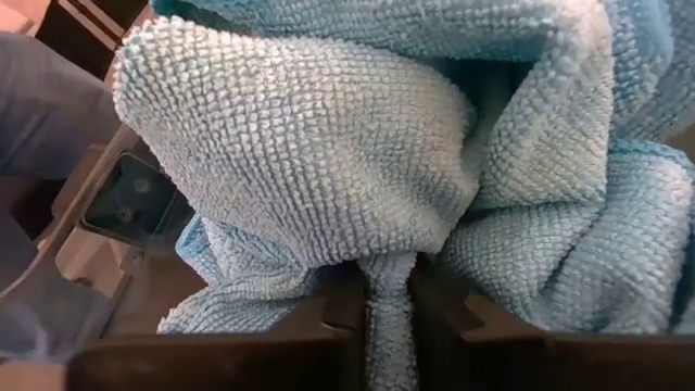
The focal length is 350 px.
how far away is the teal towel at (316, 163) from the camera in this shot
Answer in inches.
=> 2.9in.
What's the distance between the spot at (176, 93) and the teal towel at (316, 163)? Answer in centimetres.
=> 3.0cm.
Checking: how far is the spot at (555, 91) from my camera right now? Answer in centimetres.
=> 7.1cm.
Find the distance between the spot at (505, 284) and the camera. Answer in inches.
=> 3.3in.
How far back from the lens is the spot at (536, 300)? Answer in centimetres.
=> 8.5cm.
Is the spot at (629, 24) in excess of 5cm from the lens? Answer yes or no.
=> Yes.
